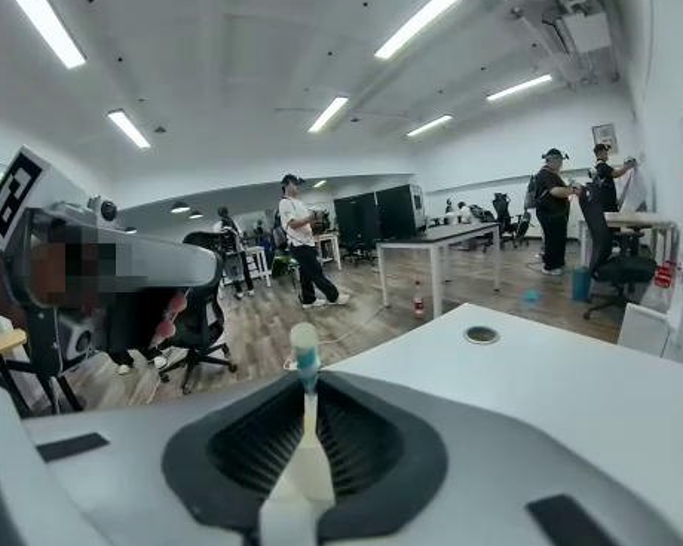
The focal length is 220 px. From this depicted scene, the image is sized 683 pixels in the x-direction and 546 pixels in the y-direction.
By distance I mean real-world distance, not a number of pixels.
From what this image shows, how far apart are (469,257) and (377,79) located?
3.704 m

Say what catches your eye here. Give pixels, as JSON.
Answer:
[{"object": "thin whitish straw", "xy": [311, 422]}]

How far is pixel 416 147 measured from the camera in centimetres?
591.6

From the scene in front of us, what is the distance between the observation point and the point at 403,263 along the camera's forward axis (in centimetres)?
444.4

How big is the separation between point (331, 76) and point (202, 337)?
4.172 meters

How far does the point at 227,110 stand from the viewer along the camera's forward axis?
3.170 meters

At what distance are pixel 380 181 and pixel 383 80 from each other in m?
2.905

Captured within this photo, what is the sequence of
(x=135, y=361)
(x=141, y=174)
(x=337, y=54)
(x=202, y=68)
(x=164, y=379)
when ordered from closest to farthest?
(x=164, y=379), (x=135, y=361), (x=202, y=68), (x=337, y=54), (x=141, y=174)

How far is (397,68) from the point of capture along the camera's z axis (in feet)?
9.502

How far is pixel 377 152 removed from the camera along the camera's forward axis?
5.361 metres

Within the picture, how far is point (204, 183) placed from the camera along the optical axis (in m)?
3.691

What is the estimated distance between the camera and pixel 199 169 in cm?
358.8

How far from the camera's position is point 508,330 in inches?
15.21

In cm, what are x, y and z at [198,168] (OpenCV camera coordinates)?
(-277.7, -204.3, 356.8)

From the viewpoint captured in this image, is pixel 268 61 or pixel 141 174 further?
pixel 141 174

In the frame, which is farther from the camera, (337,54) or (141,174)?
(141,174)

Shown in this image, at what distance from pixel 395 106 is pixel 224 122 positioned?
364.3cm

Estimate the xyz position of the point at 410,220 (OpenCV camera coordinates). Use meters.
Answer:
(0.647, -0.481, 2.022)
